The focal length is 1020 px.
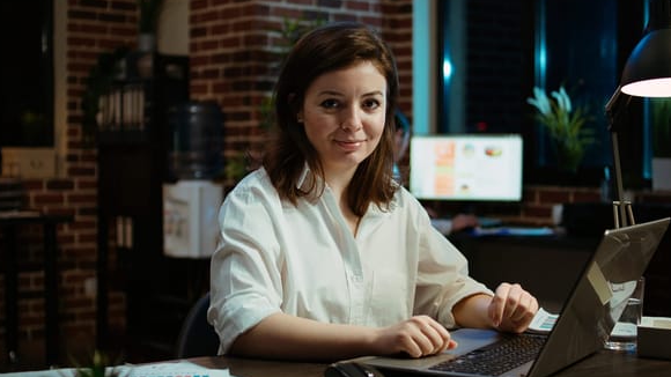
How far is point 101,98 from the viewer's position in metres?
5.73

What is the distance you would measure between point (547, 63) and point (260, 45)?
1.41 m

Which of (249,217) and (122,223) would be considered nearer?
(249,217)

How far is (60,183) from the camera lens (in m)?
6.07

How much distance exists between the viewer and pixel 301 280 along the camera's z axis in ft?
5.98

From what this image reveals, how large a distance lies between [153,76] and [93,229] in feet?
4.46

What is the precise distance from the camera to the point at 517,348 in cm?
164

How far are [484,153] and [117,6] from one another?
273cm

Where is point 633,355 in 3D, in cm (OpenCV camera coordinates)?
(49, 27, 166)

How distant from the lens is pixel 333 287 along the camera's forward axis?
1852 mm

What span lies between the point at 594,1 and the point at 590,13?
0.06m

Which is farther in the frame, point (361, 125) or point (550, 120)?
point (550, 120)

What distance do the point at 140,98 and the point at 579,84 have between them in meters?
2.23

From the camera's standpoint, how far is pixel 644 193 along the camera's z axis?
4.31 m

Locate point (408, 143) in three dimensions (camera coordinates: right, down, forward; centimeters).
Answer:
(35, -22, 491)

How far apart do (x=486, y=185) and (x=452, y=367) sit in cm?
329

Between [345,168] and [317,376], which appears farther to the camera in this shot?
[345,168]

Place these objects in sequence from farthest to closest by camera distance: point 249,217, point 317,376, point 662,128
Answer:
1. point 662,128
2. point 249,217
3. point 317,376

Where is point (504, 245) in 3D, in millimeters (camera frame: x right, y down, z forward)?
(734, 248, 4401)

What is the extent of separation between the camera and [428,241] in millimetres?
2014

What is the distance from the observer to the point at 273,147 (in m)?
1.93

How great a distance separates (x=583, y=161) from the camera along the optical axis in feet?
15.8

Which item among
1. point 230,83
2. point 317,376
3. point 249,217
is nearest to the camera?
point 317,376
